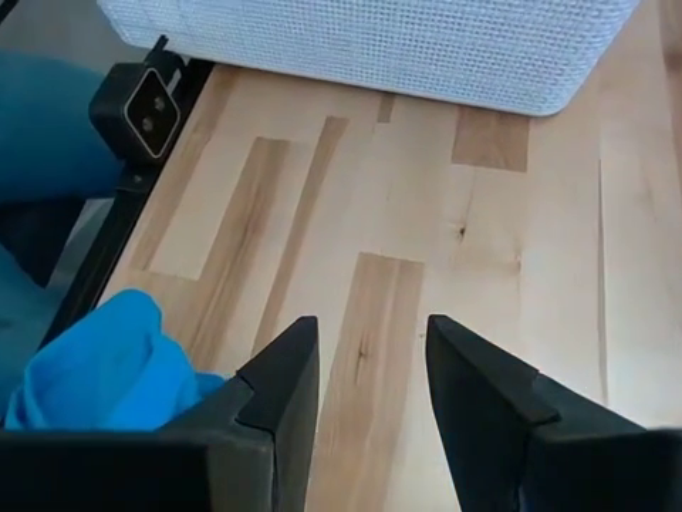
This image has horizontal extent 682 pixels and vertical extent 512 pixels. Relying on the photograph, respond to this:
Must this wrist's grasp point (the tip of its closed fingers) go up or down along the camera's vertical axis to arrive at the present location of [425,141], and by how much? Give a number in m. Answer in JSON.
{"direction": "up", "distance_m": 0.093}

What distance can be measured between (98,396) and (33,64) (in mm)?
678

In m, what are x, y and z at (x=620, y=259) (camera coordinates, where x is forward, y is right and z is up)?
(0.257, 0.153, -0.002)

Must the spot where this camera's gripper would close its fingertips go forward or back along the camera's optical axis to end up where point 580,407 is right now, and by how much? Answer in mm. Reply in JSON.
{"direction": "back", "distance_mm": 45}

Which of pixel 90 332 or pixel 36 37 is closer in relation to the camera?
pixel 90 332

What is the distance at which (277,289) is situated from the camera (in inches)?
10.12

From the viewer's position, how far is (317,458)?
21.5cm

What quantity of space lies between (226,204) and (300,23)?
4.65 inches

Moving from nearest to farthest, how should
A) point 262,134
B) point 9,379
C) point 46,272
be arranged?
1. point 262,134
2. point 9,379
3. point 46,272

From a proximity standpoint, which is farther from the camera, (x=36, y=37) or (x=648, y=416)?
(x=36, y=37)

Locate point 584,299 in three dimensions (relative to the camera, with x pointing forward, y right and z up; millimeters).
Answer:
(247, 128, -23)

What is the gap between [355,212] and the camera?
279mm

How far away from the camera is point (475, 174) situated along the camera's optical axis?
0.946ft

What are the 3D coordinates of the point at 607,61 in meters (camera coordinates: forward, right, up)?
(0.329, 0.187, 0.136)

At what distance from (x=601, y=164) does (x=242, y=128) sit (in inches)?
9.14

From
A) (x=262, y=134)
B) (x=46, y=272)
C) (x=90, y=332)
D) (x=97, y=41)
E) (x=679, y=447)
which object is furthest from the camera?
(x=97, y=41)

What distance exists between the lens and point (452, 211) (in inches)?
10.88

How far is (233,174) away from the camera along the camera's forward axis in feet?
0.974

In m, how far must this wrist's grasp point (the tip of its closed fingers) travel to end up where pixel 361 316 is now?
0.139

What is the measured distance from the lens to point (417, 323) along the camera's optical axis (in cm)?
24.4

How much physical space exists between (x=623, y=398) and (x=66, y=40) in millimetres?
2091

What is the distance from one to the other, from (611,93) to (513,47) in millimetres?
104

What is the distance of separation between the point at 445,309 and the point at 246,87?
0.213m

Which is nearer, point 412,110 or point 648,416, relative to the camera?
point 648,416

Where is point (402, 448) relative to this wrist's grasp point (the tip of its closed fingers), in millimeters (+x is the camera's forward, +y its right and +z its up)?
(106, 22, -71)

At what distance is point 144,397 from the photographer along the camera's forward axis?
166 mm

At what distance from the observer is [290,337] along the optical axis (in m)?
0.091
